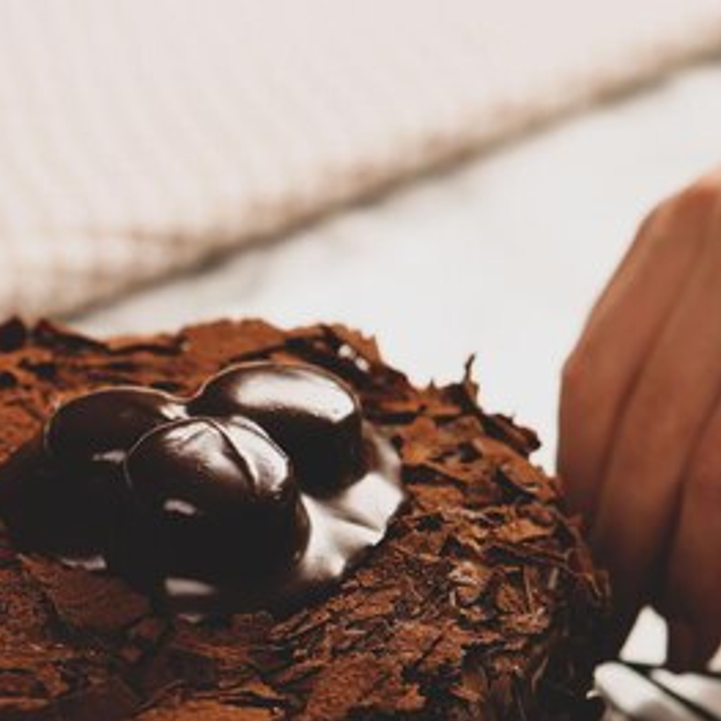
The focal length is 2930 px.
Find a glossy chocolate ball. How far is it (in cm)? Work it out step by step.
Position in the image: (215, 500)
Opposite edges: (135, 448), (300, 552)
Span in the image = √((300 − 135)² + (552 − 448)²) = 195 px
True span ≈ 3.6 cm
Depth = focal length × true span / span in the image = 2930 × 3.6 / 195 = 54.1 cm
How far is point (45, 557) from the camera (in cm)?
56.2
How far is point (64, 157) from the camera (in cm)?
86.9
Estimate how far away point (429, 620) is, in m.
0.558
